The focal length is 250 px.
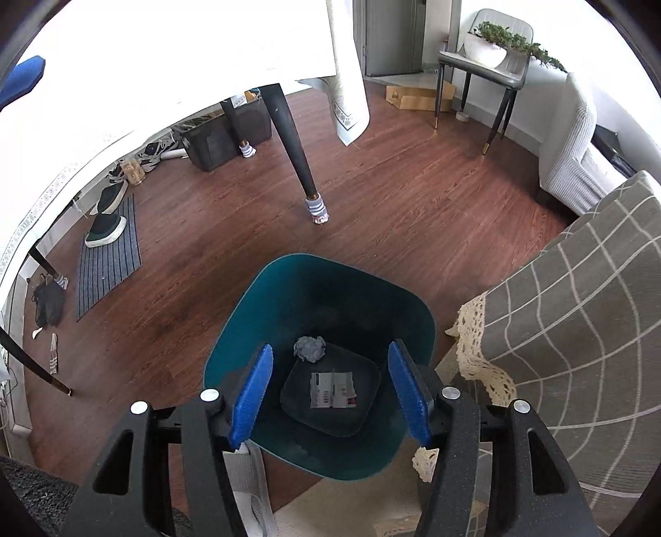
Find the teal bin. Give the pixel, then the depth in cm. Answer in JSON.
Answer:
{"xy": [231, 326], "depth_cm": 27.4}

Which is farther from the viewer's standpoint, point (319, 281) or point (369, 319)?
point (369, 319)

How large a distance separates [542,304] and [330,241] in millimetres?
587

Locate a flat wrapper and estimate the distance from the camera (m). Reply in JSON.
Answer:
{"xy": [332, 390], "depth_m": 0.465}

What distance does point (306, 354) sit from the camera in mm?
481

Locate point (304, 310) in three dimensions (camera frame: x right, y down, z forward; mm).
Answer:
(-43, 53, 422)

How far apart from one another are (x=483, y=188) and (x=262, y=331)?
0.921 meters

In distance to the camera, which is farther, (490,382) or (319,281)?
(319,281)

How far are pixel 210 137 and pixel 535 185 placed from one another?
1.436 meters

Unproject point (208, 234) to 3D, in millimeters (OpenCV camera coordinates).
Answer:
(-383, -138, 724)

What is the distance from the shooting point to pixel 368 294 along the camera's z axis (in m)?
0.324

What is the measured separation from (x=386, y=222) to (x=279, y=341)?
0.468 metres

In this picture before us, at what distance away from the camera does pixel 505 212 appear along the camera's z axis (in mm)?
734

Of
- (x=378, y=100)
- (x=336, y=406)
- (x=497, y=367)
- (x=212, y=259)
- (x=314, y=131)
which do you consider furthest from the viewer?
(x=378, y=100)

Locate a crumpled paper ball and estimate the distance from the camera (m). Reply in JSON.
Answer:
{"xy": [309, 348], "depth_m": 0.483}

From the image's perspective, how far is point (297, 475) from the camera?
0.390m

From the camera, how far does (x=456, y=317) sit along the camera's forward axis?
0.550 metres

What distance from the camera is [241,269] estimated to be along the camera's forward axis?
65.0 centimetres

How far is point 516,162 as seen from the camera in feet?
3.034

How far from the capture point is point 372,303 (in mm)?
340
